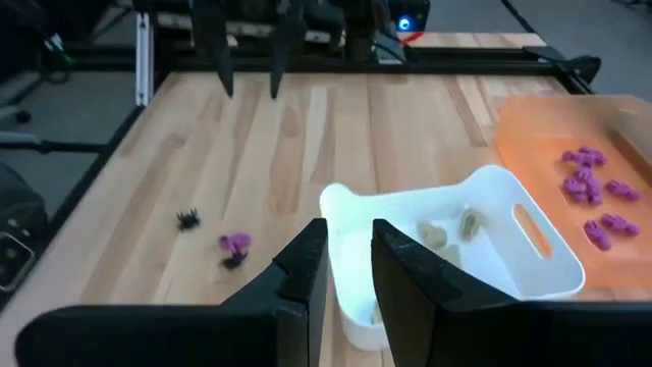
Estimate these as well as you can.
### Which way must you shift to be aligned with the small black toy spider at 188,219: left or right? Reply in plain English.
Left, no doubt.

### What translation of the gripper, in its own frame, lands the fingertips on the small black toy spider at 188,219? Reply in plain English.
Using the gripper's own axes, the move from the fingertips to the small black toy spider at 188,219 is 0.169m left, 0.121m down and 0.251m forward.

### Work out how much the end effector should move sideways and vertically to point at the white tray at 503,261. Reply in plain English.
0.174m right and 0.140m down to line up with the white tray.

